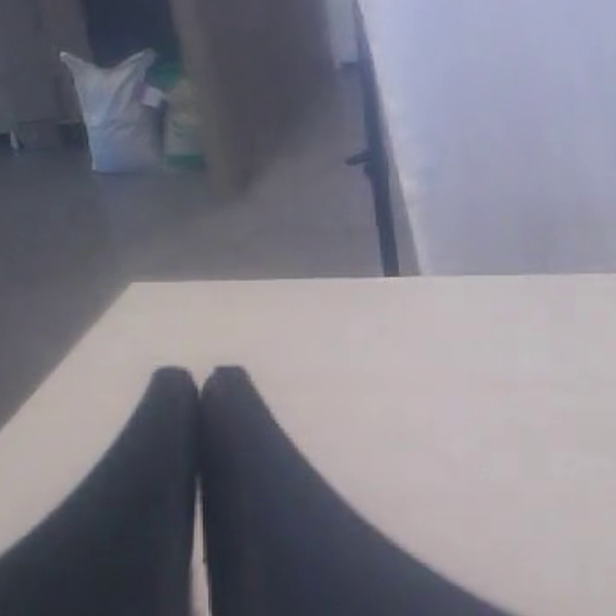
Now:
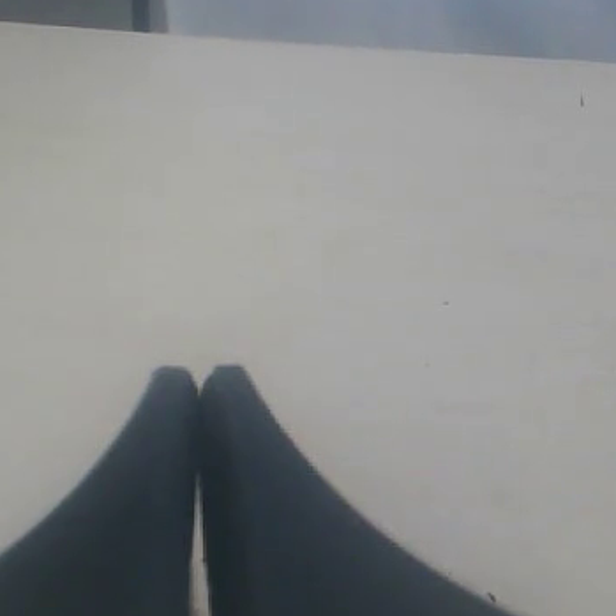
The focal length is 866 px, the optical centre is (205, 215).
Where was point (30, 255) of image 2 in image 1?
hidden
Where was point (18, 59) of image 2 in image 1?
[289, 316]
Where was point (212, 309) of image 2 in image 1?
[519, 586]
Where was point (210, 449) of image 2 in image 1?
on the gripper
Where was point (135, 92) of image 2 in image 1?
[402, 343]
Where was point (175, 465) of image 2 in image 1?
on the gripper
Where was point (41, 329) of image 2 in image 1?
hidden
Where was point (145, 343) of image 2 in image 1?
out of view
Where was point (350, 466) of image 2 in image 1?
out of view
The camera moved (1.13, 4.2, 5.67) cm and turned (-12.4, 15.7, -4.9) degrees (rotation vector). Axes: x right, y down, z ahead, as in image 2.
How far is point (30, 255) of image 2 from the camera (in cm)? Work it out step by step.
In image 1: hidden, so can't triangulate
Estimated depth: about 44.0 cm
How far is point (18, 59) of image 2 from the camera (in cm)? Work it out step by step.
In image 1: (289, 316)
Lens distortion: small
Without the rotation = (289, 316) rotated by (12.4, -15.7, 4.9) degrees = (48, 123)
Parallax in y = 123 - 59 = 64 px
Pixels from centre = 123 - 215 = -92 px
Depth = (focal length * move down - pixels from centre * move ahead) / parallax = (866 * 4.2 - (-92) * 5.67) / 64 = (3637.2 - (-521.64)) / 64 = 4158.84 / 64 = 65.0 cm
